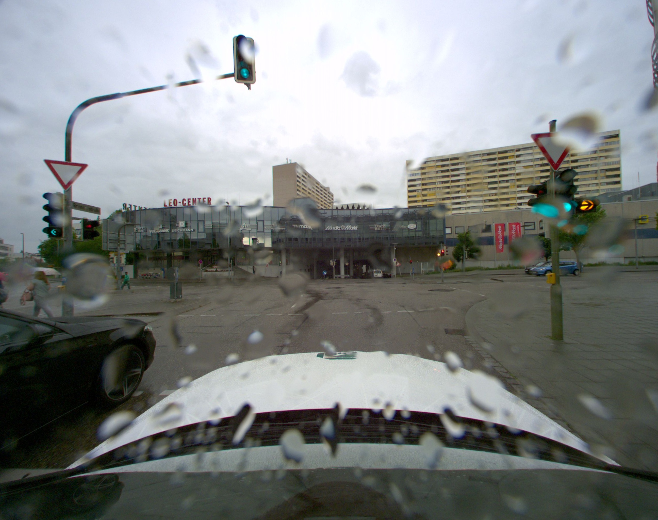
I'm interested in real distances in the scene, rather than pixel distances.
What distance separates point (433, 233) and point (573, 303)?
38.4 meters

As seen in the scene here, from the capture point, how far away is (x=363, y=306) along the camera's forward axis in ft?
30.0

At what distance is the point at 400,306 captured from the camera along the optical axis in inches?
340

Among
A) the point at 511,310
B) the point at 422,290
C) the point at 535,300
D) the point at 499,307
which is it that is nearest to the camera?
the point at 511,310

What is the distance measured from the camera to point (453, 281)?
19583 millimetres

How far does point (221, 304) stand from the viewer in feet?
34.3

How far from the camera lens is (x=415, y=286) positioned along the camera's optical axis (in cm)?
1739

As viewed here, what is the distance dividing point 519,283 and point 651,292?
7034 mm

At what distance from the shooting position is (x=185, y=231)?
41.4 meters

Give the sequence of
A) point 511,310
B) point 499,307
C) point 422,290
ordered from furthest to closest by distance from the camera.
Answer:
point 422,290 > point 499,307 > point 511,310

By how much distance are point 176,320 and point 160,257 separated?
50339 millimetres

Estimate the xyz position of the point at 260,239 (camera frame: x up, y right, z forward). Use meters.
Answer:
(3.27, -12.37, 41.72)

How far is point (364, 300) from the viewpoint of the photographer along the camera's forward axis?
1081cm

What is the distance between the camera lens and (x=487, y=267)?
131 feet

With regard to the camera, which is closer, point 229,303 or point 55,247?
point 229,303

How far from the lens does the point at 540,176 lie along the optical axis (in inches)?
191

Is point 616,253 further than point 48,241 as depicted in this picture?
No

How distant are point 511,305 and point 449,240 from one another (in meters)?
46.2

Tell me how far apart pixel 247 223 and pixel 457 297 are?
37355 mm

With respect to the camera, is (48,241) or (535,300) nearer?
(535,300)

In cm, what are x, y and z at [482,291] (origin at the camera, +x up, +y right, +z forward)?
(-166, 748, 1240)

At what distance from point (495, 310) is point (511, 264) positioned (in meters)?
40.2

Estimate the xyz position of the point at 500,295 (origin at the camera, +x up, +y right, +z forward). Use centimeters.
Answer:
(-159, 730, 1078)
